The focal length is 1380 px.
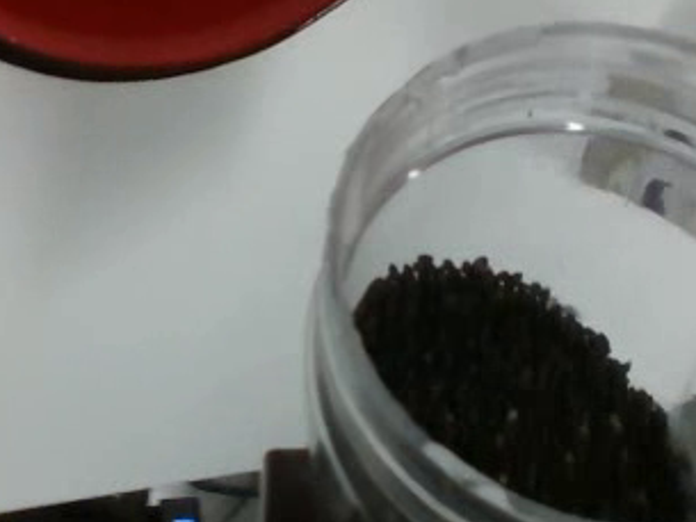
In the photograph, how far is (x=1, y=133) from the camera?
12.36 inches

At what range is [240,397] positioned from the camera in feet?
1.390

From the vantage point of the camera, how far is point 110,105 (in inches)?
13.00

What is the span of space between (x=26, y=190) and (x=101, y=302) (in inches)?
1.82

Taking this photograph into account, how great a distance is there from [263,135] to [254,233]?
32mm

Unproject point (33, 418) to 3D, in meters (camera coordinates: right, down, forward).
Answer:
(-0.085, 0.043, 0.370)

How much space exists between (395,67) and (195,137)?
0.067 meters

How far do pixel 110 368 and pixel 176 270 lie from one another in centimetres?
3.3

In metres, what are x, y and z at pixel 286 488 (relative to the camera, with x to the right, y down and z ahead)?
(-0.008, 0.029, 0.171)

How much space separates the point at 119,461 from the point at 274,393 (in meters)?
0.057

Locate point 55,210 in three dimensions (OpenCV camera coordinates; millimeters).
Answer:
(-71, -12, 337)

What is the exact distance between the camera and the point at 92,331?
1.205ft

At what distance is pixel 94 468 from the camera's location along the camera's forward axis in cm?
39.7

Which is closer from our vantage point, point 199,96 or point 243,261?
point 199,96

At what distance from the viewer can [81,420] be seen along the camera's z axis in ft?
1.256

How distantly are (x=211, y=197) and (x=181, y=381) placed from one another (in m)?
0.063

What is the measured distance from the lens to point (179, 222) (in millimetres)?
367

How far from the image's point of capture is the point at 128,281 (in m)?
0.366

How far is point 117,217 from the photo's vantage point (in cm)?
35.1
